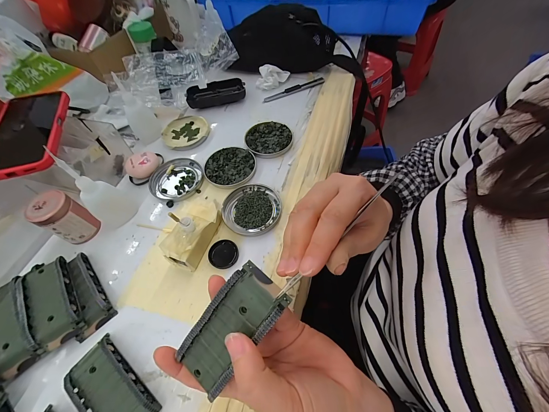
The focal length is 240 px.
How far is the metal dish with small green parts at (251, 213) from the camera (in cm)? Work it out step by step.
Opposite edges: (221, 209), (281, 209)
True span ≈ 8.2 cm
Apparent span = 281 - 221 = 60 px
Depth = focal length × true span / apparent span = 240 × 8.2 / 60 = 32.8 cm
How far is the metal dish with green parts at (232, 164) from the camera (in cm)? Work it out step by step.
Opposite edges: (204, 167), (255, 167)
True span ≈ 7.9 cm
Apparent span = 255 - 204 = 51 px
Depth = focal length × true span / apparent span = 240 × 7.9 / 51 = 37.2 cm
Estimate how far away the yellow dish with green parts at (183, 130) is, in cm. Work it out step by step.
Opposite edges: (163, 140), (209, 125)
True span ≈ 8.6 cm
Apparent span = √((209 - 163)² + (140 - 125)²) = 48 px
Depth = focal length × true span / apparent span = 240 × 8.6 / 48 = 43.0 cm
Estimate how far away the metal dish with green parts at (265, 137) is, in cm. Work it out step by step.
Opposite edges: (244, 139), (293, 139)
True span ≈ 8.0 cm
Apparent span = 293 - 244 = 49 px
Depth = focal length × true span / apparent span = 240 × 8.0 / 49 = 39.2 cm
